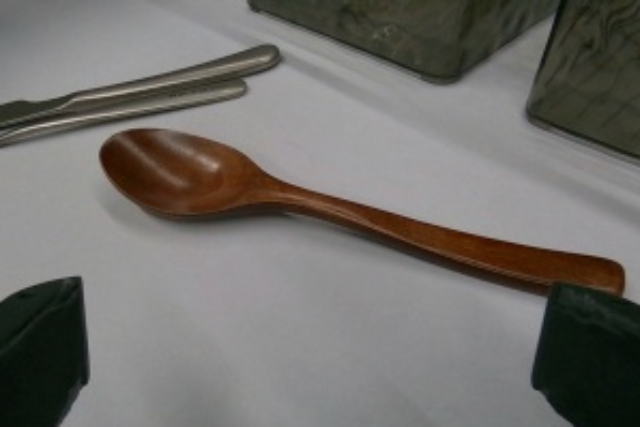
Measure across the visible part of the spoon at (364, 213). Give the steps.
True span ≈ 17.6 cm
Opposite edges: (100, 160), (622, 266)
Span in the image = √((622 - 100)² + (266 - 160)²) = 533 px
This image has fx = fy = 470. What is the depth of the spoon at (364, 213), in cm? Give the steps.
Distance from the camera = focal length · true span / span in the image = 470 · 17.6 / 533 = 15.5 cm
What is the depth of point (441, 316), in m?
0.136
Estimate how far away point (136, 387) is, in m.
0.135
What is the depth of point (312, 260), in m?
0.155
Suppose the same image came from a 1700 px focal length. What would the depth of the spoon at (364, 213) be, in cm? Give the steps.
Distance from the camera = focal length · true span / span in the image = 1700 · 17.6 / 533 = 56.1 cm
